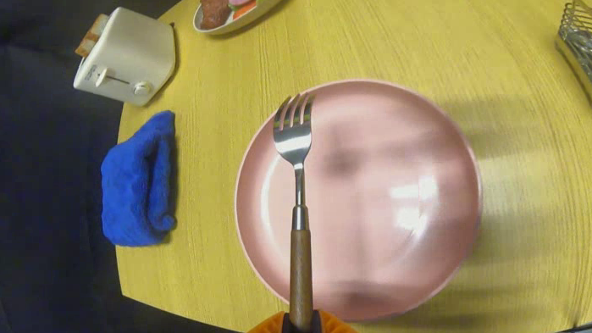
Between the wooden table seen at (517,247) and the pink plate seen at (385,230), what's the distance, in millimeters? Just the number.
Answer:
112
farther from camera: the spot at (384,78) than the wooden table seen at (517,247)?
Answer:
Yes.
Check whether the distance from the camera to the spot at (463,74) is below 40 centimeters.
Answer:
Yes.
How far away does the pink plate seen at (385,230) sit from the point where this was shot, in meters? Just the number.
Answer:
0.205
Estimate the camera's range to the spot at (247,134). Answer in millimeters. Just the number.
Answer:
312
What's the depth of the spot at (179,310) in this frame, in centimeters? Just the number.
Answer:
32.8
